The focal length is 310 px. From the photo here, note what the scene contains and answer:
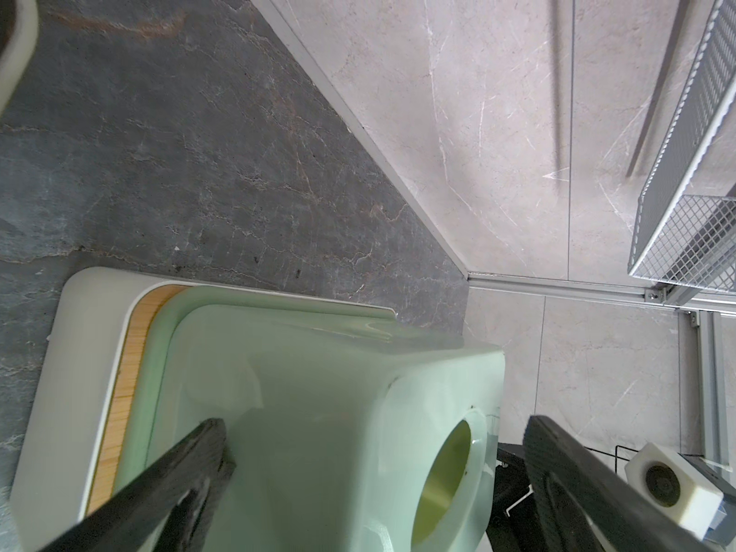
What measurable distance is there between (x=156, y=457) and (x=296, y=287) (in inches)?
7.82

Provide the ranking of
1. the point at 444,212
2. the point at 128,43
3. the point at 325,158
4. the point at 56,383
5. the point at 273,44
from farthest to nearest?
1. the point at 444,212
2. the point at 325,158
3. the point at 273,44
4. the point at 128,43
5. the point at 56,383

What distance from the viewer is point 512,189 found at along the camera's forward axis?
1.473ft

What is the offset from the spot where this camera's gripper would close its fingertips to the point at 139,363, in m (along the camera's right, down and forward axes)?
(-0.091, -0.015, 0.027)

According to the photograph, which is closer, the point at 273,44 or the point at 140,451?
the point at 140,451

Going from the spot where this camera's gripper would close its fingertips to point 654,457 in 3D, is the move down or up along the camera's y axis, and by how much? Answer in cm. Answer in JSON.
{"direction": "down", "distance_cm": 5.6}

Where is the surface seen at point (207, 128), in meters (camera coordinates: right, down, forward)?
(-0.117, -0.101, 0.225)

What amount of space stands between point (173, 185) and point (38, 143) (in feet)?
0.206

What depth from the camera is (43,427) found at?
148 millimetres

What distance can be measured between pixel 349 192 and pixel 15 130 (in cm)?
26.2

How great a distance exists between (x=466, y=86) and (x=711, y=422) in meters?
0.735

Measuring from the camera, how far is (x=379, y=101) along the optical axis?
357 millimetres

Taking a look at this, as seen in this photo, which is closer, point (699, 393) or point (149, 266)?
point (149, 266)

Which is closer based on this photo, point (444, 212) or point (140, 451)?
point (140, 451)

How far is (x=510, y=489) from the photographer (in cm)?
24.4

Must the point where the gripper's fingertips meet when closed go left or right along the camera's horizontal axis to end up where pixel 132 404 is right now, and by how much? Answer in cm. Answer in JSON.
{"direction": "left", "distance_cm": 9.3}

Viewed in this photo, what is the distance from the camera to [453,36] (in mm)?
267

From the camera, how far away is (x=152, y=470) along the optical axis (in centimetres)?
7.7

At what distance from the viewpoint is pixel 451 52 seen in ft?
0.922

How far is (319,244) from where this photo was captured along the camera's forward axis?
33.3 cm

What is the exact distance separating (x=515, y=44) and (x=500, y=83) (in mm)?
38

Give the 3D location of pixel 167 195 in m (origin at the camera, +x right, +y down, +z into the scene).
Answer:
(-0.133, -0.051, 0.209)

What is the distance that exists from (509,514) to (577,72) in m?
0.354

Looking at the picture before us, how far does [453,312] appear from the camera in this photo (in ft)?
2.367

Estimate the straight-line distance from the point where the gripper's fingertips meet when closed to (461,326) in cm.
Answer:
72.6

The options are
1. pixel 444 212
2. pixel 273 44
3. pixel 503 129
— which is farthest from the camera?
pixel 444 212

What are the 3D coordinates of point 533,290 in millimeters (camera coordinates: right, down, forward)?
(429, 32, 786)
